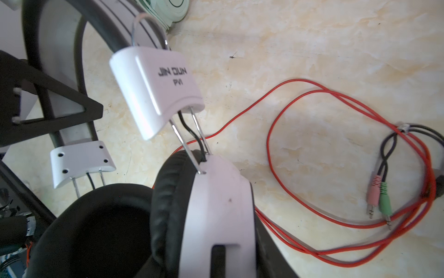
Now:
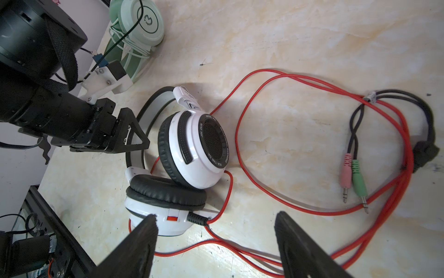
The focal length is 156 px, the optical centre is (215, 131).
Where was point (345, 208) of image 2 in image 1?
[370, 223]
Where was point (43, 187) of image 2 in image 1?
[11, 158]
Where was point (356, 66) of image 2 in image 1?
[391, 96]
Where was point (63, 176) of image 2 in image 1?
[41, 149]
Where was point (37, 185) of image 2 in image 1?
[1, 154]
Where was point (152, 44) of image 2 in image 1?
[174, 20]
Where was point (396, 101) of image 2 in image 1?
[423, 136]
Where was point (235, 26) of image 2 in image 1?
[273, 25]
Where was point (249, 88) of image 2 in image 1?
[285, 95]
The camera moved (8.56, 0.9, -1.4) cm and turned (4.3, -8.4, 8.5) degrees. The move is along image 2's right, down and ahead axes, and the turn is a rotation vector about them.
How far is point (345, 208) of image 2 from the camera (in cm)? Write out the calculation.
Same point in image 1: (370, 223)
Lens distortion: small, but non-square pixels can throw off triangulation
Depth ≈ 16.2 cm
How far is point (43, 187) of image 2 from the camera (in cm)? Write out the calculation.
Same point in image 1: (11, 158)
Lens distortion: small
With the camera's turn undone = (11, 158) rotated by (-4.3, 8.4, -8.5) degrees = (66, 190)
Parallax in x = 66 - 43 = 23 px
Pixels from centre = 66 - 215 = -149 px
Depth = (focal length × move right - pixels from centre × move ahead) / parallax = (156 × 8.56 - (-149) × (-1.4)) / 23 = (1335.36 - 208.6) / 23 = 1126.76 / 23 = 49.0 cm
